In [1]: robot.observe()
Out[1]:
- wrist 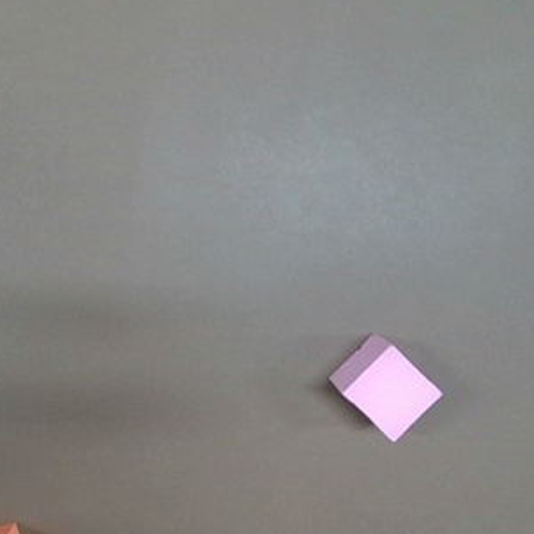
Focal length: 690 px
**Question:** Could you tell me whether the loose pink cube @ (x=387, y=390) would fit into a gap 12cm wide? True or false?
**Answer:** true

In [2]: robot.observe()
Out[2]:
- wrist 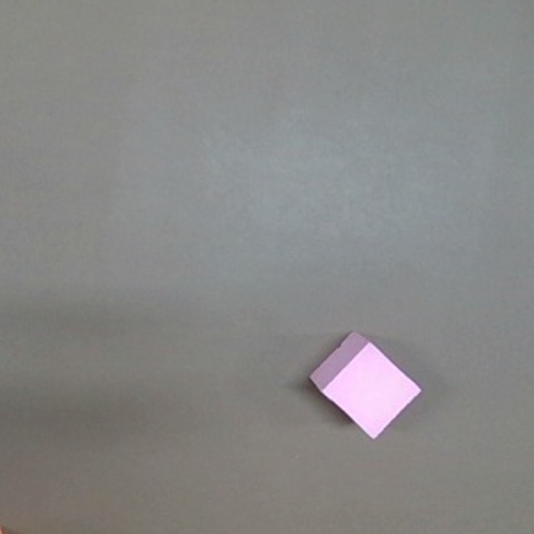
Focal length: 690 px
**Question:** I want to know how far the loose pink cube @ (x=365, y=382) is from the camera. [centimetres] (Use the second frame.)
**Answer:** around 57.4cm

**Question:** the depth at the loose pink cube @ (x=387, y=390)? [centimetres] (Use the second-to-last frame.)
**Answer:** around 57.1cm

